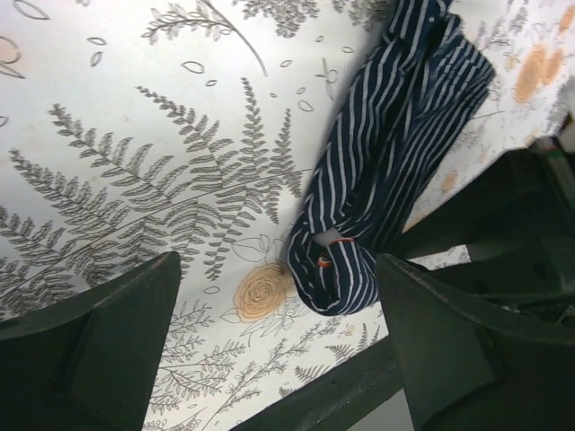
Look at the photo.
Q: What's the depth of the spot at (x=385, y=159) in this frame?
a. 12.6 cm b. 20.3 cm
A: b
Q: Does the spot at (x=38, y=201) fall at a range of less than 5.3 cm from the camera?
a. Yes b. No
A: b
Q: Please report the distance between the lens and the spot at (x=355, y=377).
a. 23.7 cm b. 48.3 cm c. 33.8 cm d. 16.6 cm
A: c
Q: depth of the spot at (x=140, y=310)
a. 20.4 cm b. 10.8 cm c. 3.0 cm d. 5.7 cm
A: b
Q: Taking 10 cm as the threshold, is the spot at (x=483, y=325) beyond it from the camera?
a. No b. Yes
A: a
